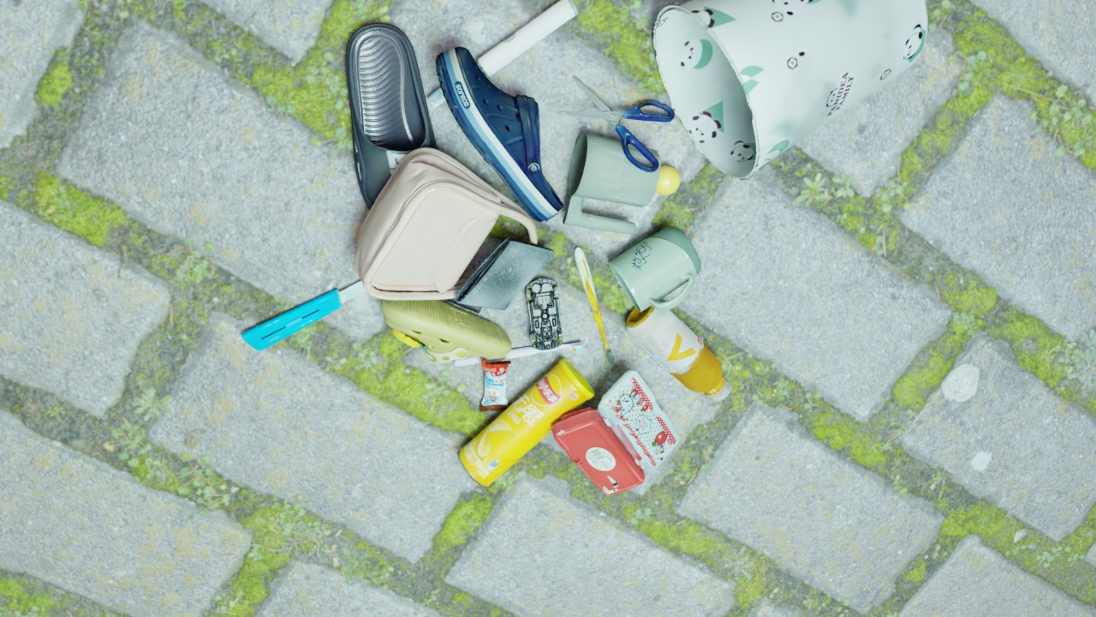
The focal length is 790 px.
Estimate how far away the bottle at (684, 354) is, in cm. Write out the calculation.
Edge pixels: (634, 308), (729, 393)
True size across the line of sight ≈ 18.7 cm
Size in the image = √((729 - 634)² + (393 - 308)²) = 127 px
Depth = focal length · true size / size in the image = 790 · 18.7 / 127 = 116.3 cm
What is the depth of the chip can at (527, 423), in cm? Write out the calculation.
Edge pixels: (468, 473), (581, 373)
True size across the line of sight ≈ 22.0 cm
Size in the image = √((581 - 468)² + (473 - 373)²) = 151 px
Depth = focal length · true size / size in the image = 790 · 22.0 / 151 = 115.1 cm
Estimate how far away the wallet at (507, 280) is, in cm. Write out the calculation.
Edge pixels: (449, 302), (552, 251)
True size across the line of sight ≈ 15.4 cm
Size in the image = √((552 - 449)² + (302 - 251)²) = 115 px
Depth = focal length · true size / size in the image = 790 · 15.4 / 115 = 105.8 cm
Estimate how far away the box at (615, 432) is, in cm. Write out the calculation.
Edge pixels: (578, 467), (661, 408)
True size across the line of sight ≈ 15.0 cm
Size in the image = √((661 - 578)² + (467 - 408)²) = 102 px
Depth = focal length · true size / size in the image = 790 · 15.0 / 102 = 116.2 cm
